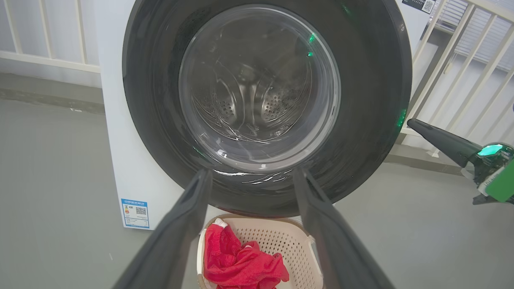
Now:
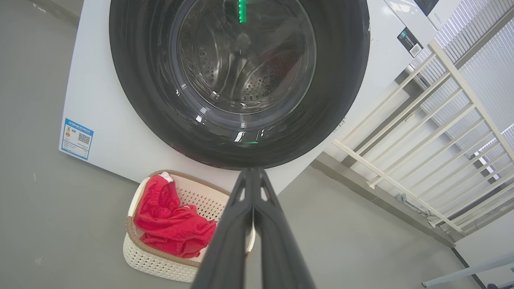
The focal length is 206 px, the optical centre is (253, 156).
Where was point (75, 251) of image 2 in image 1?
out of view
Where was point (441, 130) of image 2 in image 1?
[491, 67]
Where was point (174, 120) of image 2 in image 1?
[210, 169]
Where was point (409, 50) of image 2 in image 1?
[422, 9]
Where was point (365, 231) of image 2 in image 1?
[448, 208]
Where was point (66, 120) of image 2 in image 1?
[122, 199]
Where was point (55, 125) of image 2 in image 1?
[114, 206]
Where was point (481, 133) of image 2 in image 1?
out of view
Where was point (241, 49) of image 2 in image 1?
[247, 78]
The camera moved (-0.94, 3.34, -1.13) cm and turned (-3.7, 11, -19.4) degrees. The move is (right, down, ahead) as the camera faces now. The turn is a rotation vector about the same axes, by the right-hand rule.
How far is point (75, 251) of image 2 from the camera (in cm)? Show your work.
Same point in image 1: out of view, so can't triangulate
Estimated depth ≈ 43.0 cm
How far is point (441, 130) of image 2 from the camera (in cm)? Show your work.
Same point in image 1: (491, 67)
Lens distortion: too large to triangulate
Estimated depth ≈ 161.8 cm
